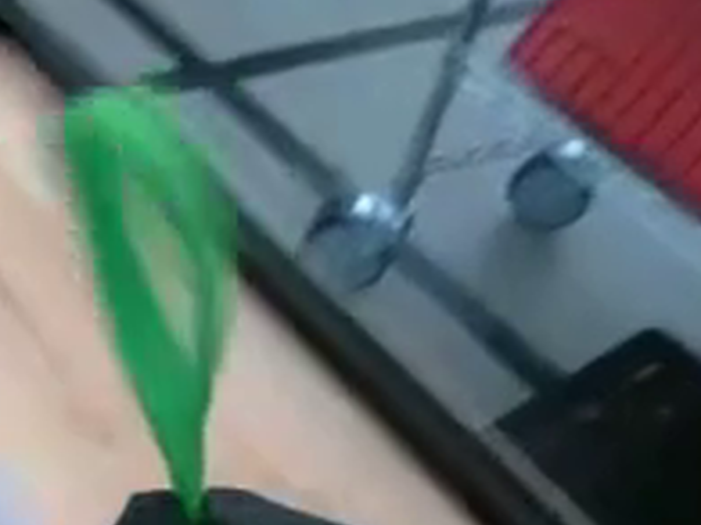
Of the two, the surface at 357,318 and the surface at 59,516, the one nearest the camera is the surface at 59,516.
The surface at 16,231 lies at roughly 0.51 m from the camera.
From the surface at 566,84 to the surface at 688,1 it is 0.15 m.
